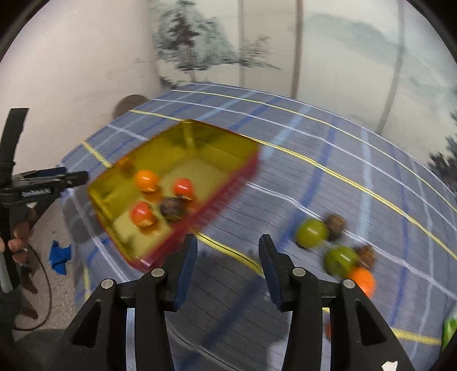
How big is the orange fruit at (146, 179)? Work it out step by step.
True size ~ 3.4 cm
Edge pixels: (142, 192), (150, 170)
Size in the image = sqrt((150 - 142)**2 + (192 - 170)**2) = 23 px
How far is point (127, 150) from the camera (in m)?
0.353
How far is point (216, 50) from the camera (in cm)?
98.6
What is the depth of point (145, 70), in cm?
133.9
